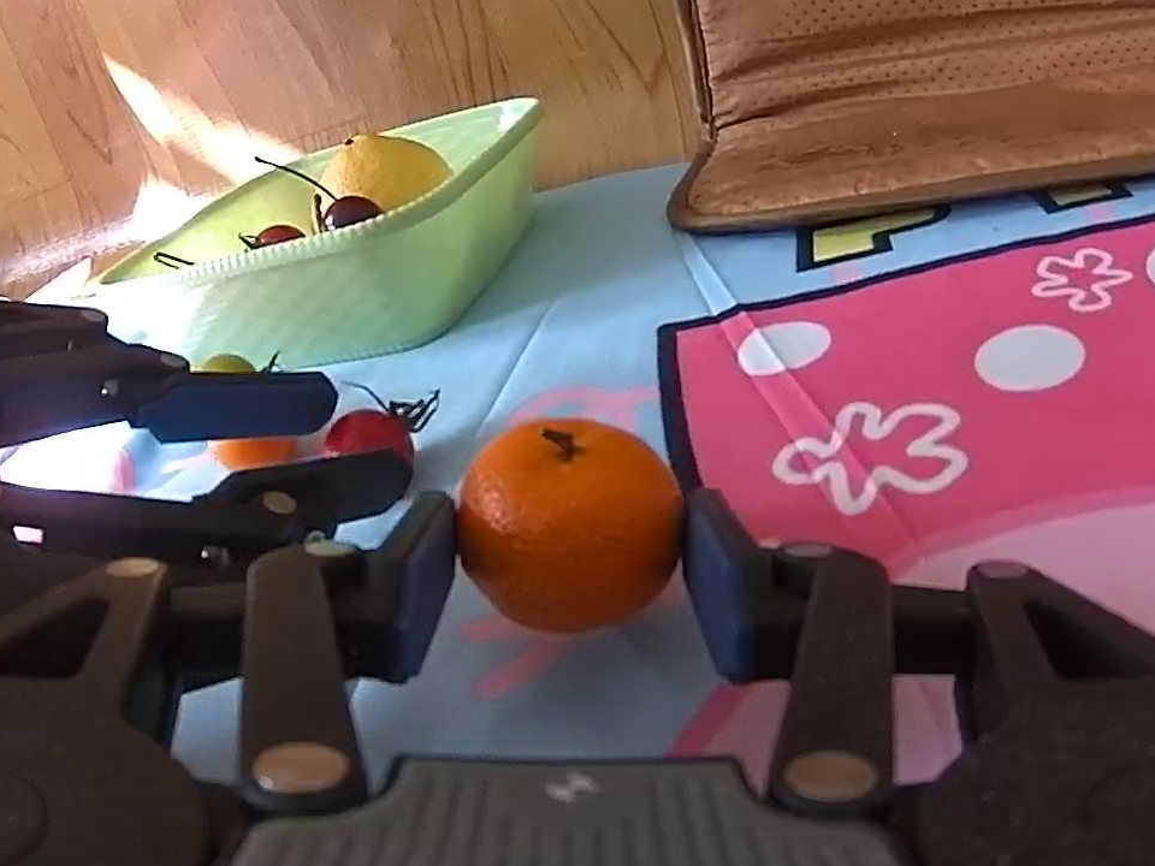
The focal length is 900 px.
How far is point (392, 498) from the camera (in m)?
0.21
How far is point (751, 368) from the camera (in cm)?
24.4
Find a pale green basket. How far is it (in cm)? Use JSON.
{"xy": [368, 290], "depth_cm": 30.9}
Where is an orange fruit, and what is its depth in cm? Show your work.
Location: (569, 506)
Endpoints: (569, 419), (569, 633)
Apparent size = 633 - 419 = 214 px
Actual size ≈ 3.4 cm
Depth = focal length × actual size / apparent size = 900 × 3.4 / 214 = 14.3 cm
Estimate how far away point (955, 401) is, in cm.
20.0
